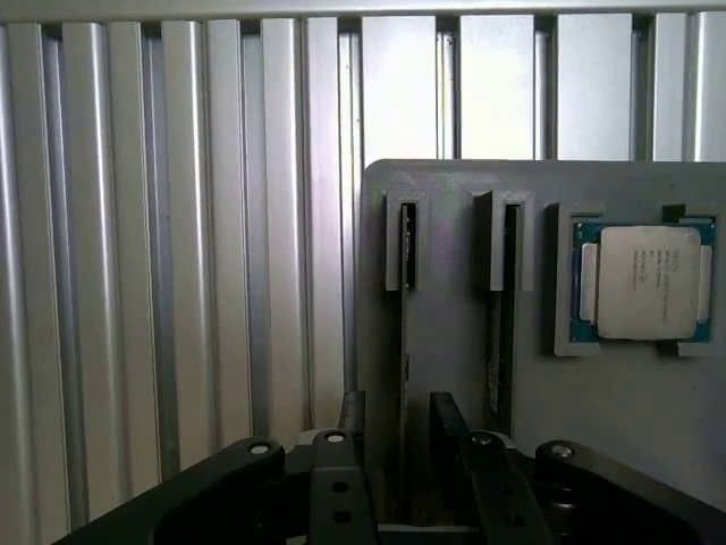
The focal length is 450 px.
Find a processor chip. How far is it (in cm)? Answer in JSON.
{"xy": [649, 271], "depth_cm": 16.4}
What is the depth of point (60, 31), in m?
0.18
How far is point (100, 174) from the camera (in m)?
0.18
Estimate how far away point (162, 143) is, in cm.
18.6
